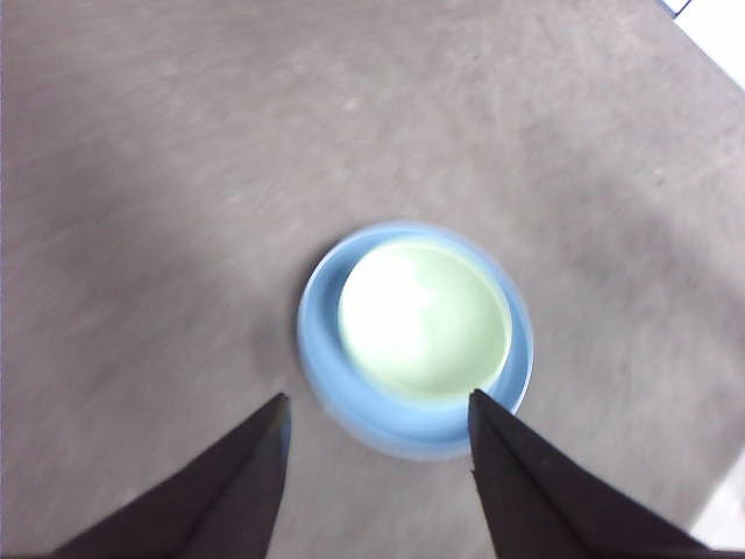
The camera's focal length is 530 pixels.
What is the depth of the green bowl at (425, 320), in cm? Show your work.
Real size ≈ 13.8 cm
Edges: (340, 298), (508, 346)
Size in the image = √((508 − 340)² + (346 − 298)²) = 175 px
Depth = focal length × real size ÷ size in the image = 530 × 13.8 ÷ 175 = 41.8 cm
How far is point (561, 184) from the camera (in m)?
0.582
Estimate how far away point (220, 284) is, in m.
0.431
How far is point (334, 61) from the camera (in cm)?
57.0
